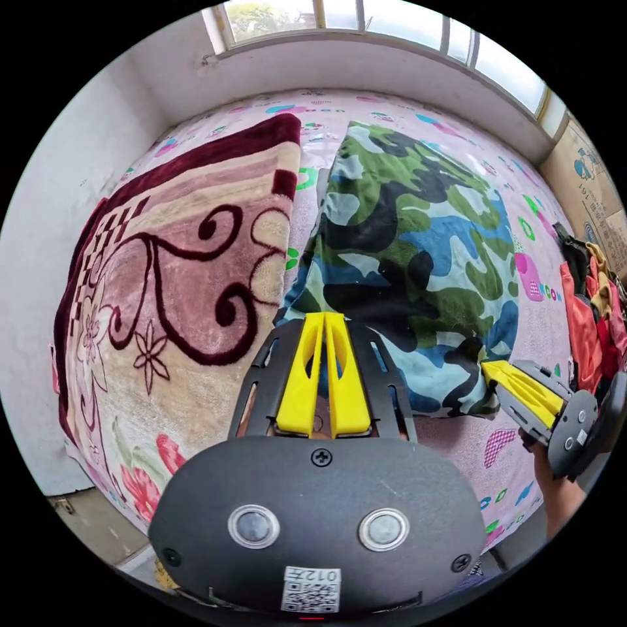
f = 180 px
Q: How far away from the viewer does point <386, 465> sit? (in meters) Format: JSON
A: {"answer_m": 0.043}
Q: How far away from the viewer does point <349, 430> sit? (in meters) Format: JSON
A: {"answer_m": 0.061}
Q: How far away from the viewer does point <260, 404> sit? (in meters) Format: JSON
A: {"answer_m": 0.069}
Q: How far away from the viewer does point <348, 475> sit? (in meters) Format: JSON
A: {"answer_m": 0.041}
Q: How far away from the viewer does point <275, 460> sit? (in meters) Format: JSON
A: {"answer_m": 0.045}
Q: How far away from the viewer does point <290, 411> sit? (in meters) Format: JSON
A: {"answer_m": 0.067}
